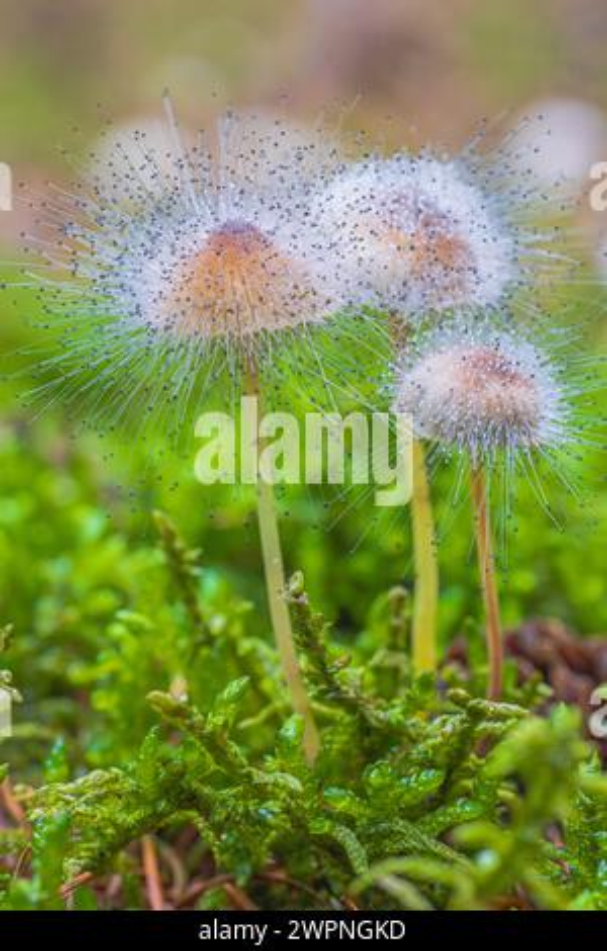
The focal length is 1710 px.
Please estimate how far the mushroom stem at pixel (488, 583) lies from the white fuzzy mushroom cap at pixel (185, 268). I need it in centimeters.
3.0 cm
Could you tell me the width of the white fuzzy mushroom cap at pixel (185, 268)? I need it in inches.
1.0 in
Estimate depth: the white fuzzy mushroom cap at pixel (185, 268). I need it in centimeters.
10.8 cm
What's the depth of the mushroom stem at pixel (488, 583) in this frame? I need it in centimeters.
11.8 cm
